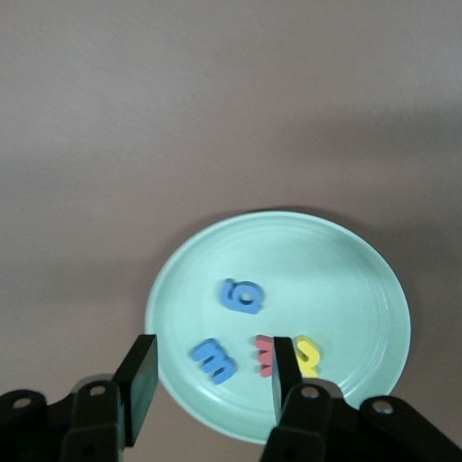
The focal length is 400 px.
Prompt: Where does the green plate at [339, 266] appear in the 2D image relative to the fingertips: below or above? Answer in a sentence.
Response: The green plate at [339, 266] appears above the fingertips in the 2D image.

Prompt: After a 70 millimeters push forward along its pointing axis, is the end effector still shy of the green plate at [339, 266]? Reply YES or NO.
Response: YES

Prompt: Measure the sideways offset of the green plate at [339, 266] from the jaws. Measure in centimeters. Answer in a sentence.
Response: Centering the tool tip on the green plate at [339, 266] calls for a sideways translation of 8.8 centimeters right.

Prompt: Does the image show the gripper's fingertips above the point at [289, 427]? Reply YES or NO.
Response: YES.

